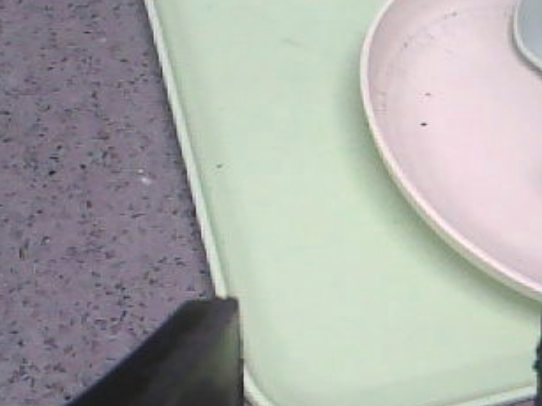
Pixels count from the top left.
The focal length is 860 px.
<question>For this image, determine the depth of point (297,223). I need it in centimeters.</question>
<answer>32.7 centimeters or so.</answer>
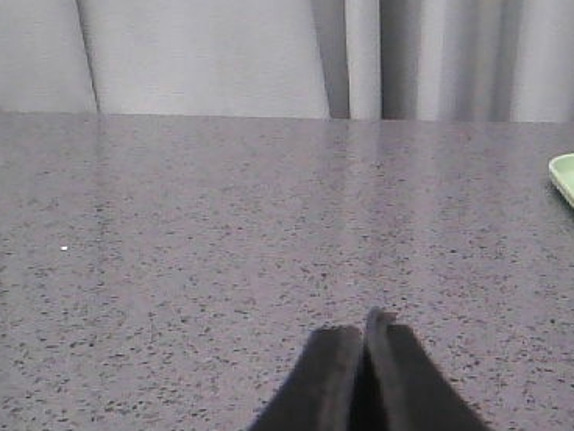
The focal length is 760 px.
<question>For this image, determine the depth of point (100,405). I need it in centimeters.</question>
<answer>27.7 centimeters or so.</answer>
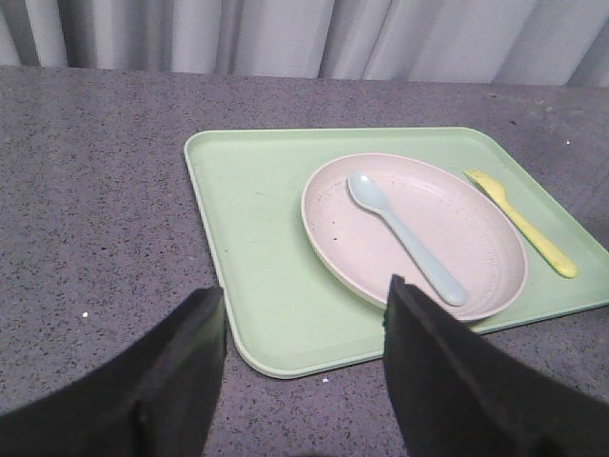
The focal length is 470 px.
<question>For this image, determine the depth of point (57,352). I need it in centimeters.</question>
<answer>28.6 centimeters or so.</answer>
